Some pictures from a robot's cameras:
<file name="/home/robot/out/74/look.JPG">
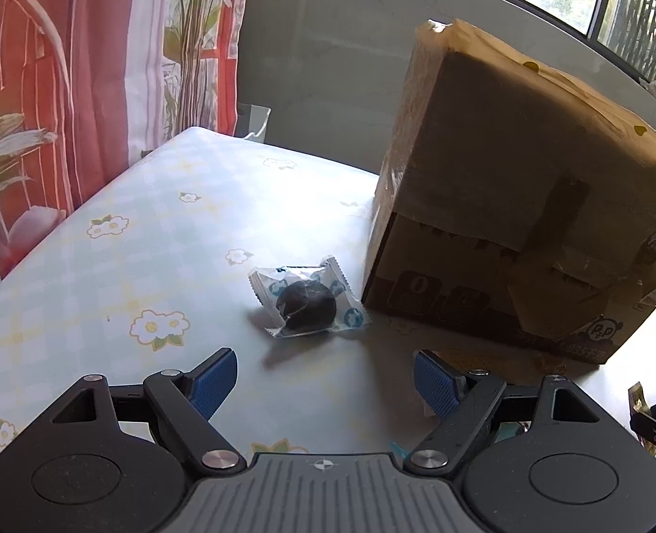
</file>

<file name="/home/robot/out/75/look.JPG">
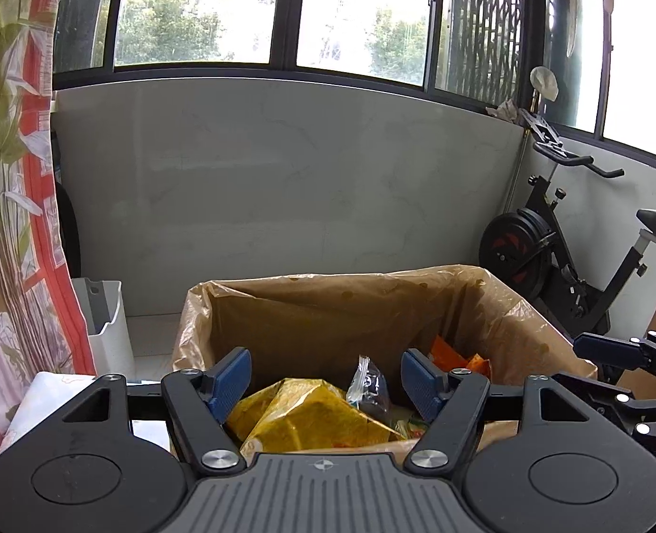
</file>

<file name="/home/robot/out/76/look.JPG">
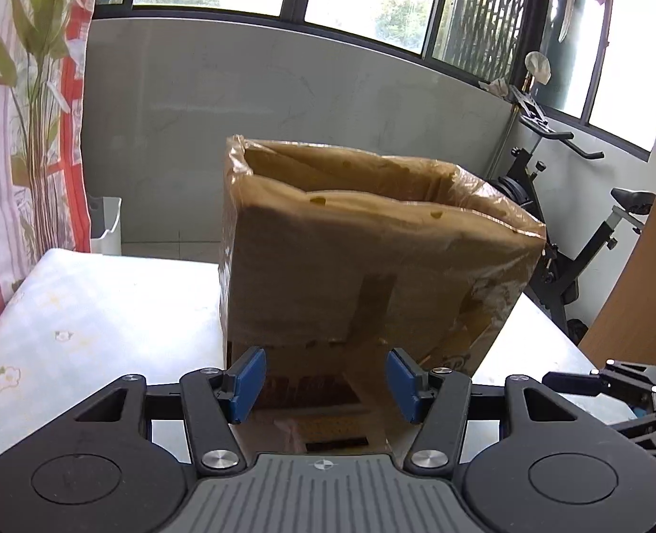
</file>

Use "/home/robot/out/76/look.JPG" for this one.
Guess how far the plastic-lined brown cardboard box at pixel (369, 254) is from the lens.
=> 254 mm
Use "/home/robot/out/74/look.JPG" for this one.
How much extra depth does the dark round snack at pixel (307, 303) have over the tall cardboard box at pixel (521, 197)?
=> 53 mm
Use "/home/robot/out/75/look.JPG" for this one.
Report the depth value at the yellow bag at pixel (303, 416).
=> 221 mm
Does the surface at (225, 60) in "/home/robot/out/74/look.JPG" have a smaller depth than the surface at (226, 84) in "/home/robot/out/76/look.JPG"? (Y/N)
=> Y
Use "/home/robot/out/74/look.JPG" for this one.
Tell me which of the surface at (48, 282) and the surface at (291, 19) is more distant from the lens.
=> The surface at (291, 19)
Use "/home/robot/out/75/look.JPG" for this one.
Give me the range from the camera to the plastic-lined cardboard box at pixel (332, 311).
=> 340 mm
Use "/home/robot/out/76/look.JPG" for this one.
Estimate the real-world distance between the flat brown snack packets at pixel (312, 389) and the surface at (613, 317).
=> 1092 mm
